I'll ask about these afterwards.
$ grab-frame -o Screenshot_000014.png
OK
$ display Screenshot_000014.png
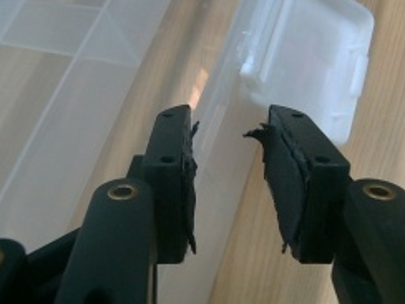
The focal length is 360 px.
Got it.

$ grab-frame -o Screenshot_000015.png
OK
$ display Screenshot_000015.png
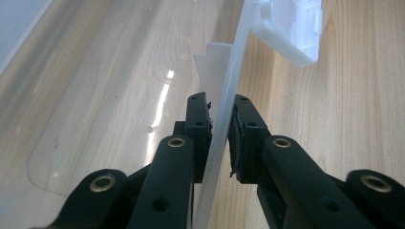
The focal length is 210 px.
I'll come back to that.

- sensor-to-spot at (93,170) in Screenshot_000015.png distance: 17.8 cm
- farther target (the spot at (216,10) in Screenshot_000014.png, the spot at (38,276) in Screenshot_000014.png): the spot at (216,10) in Screenshot_000014.png
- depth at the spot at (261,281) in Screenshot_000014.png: 18.9 cm
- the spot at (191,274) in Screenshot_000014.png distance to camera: 19.9 cm
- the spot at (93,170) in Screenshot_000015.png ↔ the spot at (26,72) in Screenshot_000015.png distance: 14.3 cm
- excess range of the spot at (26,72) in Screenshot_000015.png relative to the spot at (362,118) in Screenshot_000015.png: 5.8 cm
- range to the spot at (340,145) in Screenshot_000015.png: 16.1 cm
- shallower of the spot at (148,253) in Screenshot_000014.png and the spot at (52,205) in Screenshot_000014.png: the spot at (148,253) in Screenshot_000014.png
